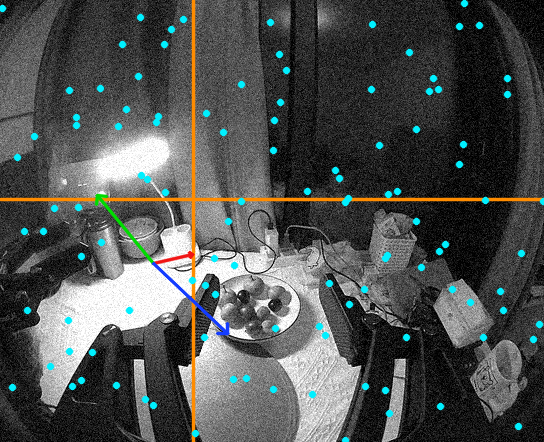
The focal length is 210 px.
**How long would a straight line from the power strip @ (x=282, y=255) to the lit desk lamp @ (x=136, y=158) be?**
Roughly 16.4 in

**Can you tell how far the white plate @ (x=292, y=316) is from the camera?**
Roughly 14.4 in

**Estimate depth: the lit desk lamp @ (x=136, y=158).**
Roughly 13.3 in

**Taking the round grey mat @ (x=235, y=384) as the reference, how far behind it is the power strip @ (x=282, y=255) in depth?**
Roughly 11.7 in

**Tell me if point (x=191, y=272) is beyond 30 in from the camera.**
No

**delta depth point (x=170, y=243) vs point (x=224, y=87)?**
Roughly 5.3 in

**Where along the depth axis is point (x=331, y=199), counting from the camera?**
Roughly 24.3 in

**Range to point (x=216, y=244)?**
Roughly 23.9 in

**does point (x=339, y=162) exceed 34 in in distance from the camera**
No

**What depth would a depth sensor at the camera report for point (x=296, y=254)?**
Roughly 21.5 in

